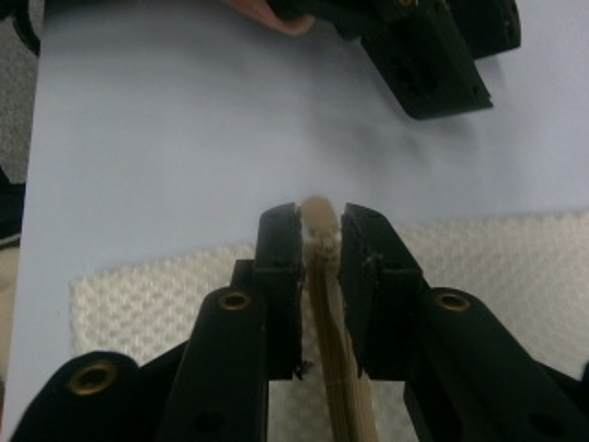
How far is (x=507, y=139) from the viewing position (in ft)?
0.50

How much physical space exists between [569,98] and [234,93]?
0.429ft

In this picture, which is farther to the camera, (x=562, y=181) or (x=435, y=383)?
(x=562, y=181)

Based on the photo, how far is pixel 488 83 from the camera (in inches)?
6.31

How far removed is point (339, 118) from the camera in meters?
0.15

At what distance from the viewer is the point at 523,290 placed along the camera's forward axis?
0.13 metres

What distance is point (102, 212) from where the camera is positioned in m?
0.14

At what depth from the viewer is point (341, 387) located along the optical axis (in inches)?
4.56

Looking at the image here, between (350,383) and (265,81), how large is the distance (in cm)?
11.3

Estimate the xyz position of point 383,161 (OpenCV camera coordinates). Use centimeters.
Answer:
(3.2, -2.2, 14.7)

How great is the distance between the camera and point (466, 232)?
0.14 meters

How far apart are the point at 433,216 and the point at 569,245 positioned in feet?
0.14

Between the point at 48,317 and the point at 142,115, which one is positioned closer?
the point at 48,317

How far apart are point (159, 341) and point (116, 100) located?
93mm

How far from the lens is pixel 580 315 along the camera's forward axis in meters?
0.13

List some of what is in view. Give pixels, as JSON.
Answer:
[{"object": "beige zipper band", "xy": [332, 312]}]

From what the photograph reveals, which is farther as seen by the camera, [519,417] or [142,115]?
[142,115]

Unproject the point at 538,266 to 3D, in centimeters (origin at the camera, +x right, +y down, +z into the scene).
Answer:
(7.9, 1.5, 13.2)
